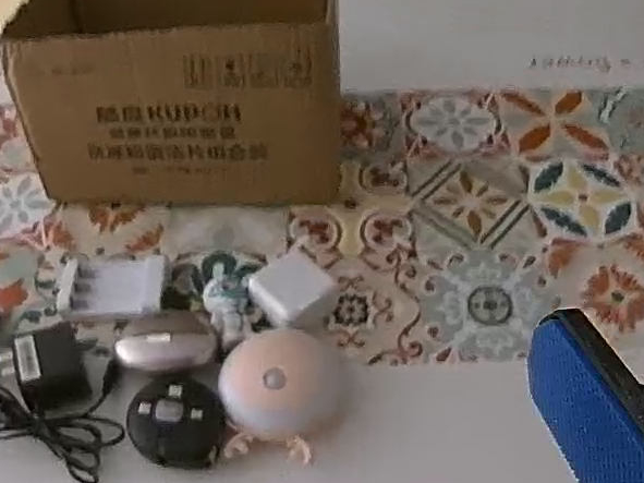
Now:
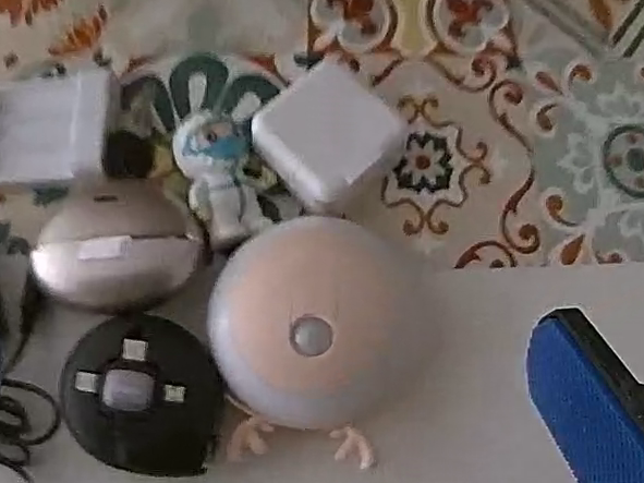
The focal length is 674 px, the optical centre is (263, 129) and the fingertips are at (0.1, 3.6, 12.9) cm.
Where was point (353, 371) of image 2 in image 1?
[301, 400]
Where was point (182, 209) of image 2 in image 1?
[205, 324]
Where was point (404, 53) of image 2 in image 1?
[344, 253]
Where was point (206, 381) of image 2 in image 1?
[215, 411]
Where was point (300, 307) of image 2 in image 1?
[270, 364]
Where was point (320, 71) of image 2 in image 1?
[291, 255]
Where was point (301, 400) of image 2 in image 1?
[269, 417]
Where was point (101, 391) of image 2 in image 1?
[153, 412]
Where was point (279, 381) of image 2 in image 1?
[256, 405]
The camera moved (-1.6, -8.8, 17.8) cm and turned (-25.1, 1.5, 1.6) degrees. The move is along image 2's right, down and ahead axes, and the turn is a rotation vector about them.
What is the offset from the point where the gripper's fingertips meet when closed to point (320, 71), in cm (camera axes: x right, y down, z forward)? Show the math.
Match in image 1: (291, 255)
Lens distortion: small
Without the rotation = (291, 255) rotated by (25.1, -1.5, -1.6) degrees = (273, -46)
Shift in y = -46 - 71 = -117 px
Pixels from centre = -46 - 129 = -175 px
Depth = (focal length · move down - pixels from centre · move ahead) / shift = (674 · (-8.8) - (-175) · 17.8) / (-117) = (-5931.2 - (-3115)) / (-117) = -2816.2 / (-117) = 24.1 cm
Right of the camera = (x - centre x) · depth / focal length = (320 - 263) · 24.1 / 674 = 2.0 cm
Down from the camera = (y - centre y) · depth / focal length = (71 - 129) · 24.1 / 674 = -2.1 cm
From the fingertips = (right, down, depth) - fingertips = (2.0, -2.1, 24.1) - (0.1, 3.6, 12.9) = (1.9, -5.7, 11.2) cm
Between the fingers? no
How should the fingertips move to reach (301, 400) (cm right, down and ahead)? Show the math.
Match in image 1: (269, 417)
Lens distortion: noticeable, but triangulation still works here
Without the rotation = (269, 417) rotated by (25.1, -1.5, -1.6) degrees = (255, 106)
Shift in y = 106 - 400 = -294 px
Pixels from centre = 106 - 129 = -23 px
Depth = (focal length · move down - pixels from centre · move ahead) / shift = (674 · (-8.8) - (-23) · 17.8) / (-294) = (-5931.2 - (-409.4)) / (-294) = -5521.8 / (-294) = 18.8 cm
Right of the camera ≈ 1.1 cm
Down from the camera ≈ 8.0 cm
From the fingertips = (right, down, depth) - fingertips = (1.1, 8.0, 18.8) - (0.1, 3.6, 12.9) = (1.0, 4.4, 5.9) cm
Between the fingers? no
